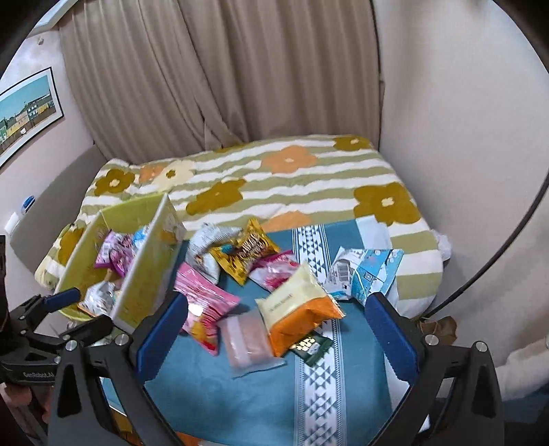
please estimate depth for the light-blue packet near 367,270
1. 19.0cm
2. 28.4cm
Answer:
2. 28.4cm
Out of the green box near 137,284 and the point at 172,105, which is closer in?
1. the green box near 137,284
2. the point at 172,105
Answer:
1. the green box near 137,284
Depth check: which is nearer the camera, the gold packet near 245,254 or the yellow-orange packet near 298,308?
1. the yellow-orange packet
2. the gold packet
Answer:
1. the yellow-orange packet
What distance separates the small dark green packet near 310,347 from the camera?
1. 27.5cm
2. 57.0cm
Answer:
1. 27.5cm
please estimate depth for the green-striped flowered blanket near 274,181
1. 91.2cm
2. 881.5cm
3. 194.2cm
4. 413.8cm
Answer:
1. 91.2cm
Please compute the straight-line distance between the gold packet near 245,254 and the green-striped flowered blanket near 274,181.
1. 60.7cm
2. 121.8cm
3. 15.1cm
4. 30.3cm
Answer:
1. 60.7cm
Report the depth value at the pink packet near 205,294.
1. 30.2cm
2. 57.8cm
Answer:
1. 30.2cm
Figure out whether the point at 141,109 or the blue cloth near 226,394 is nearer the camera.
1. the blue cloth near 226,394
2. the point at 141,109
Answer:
1. the blue cloth near 226,394
